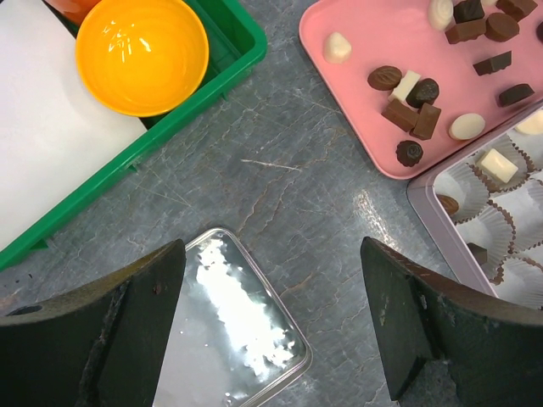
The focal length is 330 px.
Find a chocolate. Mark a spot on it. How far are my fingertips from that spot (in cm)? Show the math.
Where the fingertips would meet: pixel (272, 245), depth ≈ 14.9 cm
Chocolate: pixel (385, 78), depth ≈ 36.0 cm
Ahead = object depth - fingertip depth = 36.0 - 14.9 = 21.1 cm
Right of the fingertips ≈ 12.1 cm
Down from the fingertips ≈ -15.6 cm
Total distance = √(ahead² + right² + down²) = √(21.1² + 12.1² + (-15.6)²) = 28.9 cm
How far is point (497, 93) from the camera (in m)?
0.377
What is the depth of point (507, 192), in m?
0.349
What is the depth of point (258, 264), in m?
0.367
